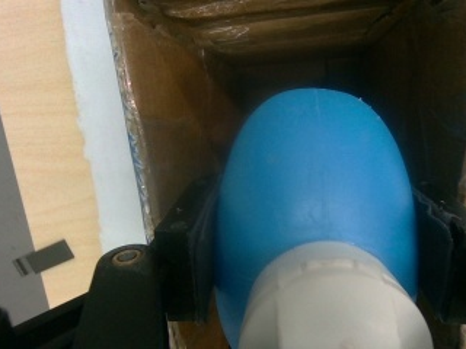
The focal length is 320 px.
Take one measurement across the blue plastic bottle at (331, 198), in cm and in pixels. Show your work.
Actual span: about 5.3 cm
Opposite edges: (218, 231), (407, 177)
Span in the image = sqrt((407 - 218)^2 + (231 - 177)^2) = 197 px
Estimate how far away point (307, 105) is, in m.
0.09
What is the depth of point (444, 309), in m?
0.08
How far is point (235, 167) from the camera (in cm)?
8.6
